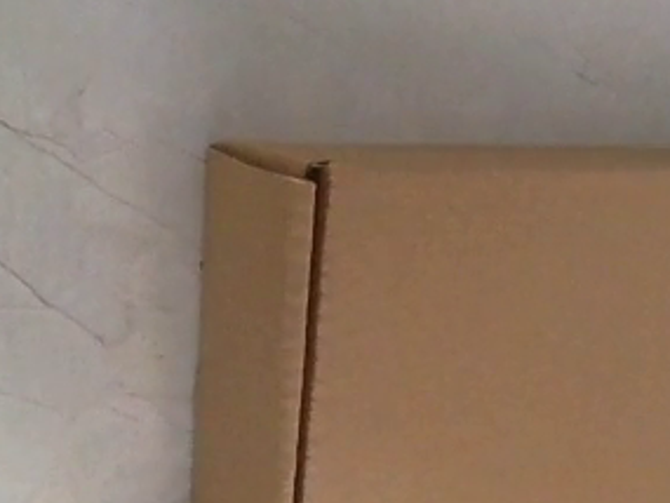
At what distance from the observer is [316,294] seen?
168 millimetres

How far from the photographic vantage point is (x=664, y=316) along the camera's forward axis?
0.226m

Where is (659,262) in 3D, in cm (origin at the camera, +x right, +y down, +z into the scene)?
(7.7, 0.3, 22.0)

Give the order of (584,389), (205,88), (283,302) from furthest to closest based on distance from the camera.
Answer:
(584,389), (205,88), (283,302)

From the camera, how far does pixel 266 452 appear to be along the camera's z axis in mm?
178

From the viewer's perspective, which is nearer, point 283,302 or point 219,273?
point 283,302

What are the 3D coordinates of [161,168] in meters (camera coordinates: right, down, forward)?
(-0.034, -0.016, 0.186)

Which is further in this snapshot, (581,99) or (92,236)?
(581,99)

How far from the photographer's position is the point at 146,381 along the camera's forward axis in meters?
0.195

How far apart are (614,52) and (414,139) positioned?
0.225 feet

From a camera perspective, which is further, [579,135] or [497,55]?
[579,135]

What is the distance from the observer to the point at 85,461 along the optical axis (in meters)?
0.191

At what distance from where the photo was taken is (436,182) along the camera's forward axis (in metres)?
0.176

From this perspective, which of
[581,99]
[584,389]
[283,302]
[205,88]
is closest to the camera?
[283,302]

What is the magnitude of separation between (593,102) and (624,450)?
0.093 metres

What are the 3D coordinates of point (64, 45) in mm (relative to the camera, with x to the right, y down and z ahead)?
(-48, -36, 170)

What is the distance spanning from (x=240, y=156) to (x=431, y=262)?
4.2cm

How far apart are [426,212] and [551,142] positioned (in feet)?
0.267

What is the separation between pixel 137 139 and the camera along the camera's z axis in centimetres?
18.2

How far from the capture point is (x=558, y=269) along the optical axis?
0.201m

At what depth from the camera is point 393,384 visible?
0.182m

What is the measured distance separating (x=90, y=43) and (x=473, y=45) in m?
0.092

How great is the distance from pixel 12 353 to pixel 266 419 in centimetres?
5.0
